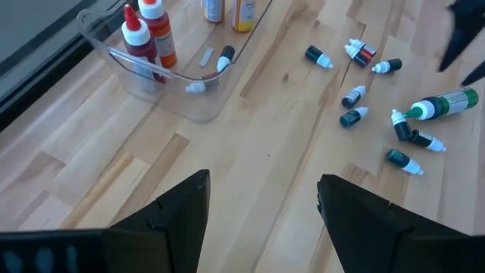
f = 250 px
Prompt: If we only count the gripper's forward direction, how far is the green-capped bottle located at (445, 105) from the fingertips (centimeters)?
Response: Still 25.5 cm.

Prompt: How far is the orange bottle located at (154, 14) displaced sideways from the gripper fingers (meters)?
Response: Estimate: 0.115 m left.

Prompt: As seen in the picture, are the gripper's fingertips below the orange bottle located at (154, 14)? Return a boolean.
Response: True.

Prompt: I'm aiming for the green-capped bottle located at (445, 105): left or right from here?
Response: Right, I think.

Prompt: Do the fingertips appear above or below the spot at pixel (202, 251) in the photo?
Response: In the photo, the fingertips are above the spot at pixel (202, 251).

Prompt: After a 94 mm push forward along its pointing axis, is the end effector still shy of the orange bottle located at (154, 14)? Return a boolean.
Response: True

